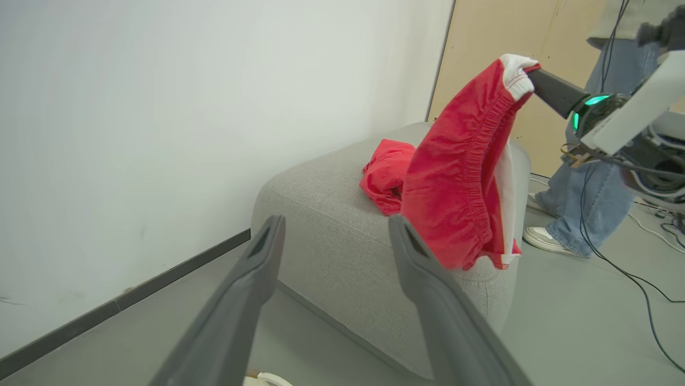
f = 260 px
the spot at column 534, row 156 z-depth	1733 millimetres.
the spot at column 511, row 331 z-depth	712 millimetres.
the spot at column 435, row 36 z-depth	1701 millimetres.
the spot at column 377, row 63 z-depth	1268 millimetres.
the spot at column 387, row 310 z-depth	480 millimetres.
the spot at column 135, row 23 z-depth	512 millimetres.
